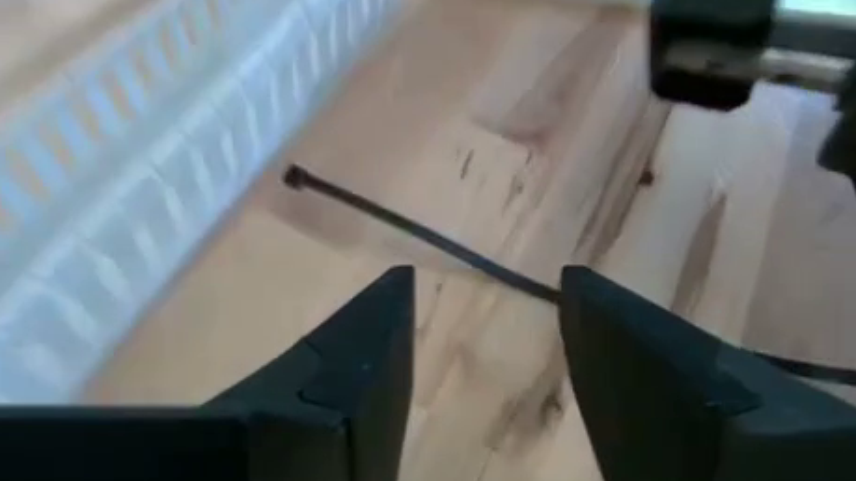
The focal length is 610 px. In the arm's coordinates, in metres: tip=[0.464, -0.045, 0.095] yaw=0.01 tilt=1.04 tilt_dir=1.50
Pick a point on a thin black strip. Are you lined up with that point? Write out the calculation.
Thin black strip: at (297, 178)
Where the gripper would land, going straight down: (413, 454)
Offset right in the picture: about -0.047 m
Offset up in the picture: about 0.102 m
Picture right, in the arm's axes = (cos(yaw), sin(yaw)) = (cos(0.01), sin(0.01)) = (1.000, 0.010)
Picture up, in the arm's axes = (-sin(yaw), cos(yaw)) = (-0.010, 1.000)
Move = offset right * picture right + offset up * picture up = -0.047 * (1.000, 0.010) + 0.102 * (-0.010, 1.000) = (-0.048, 0.102) m
Target = tip + move = (0.464, -0.045) + (-0.048, 0.102) = (0.416, 0.057) m
Distance to move = sqrt((-0.048)^2 + 0.102^2) = 0.113 m
Lined up (within 0.02 m)? 0.113 >= 0.02, so no
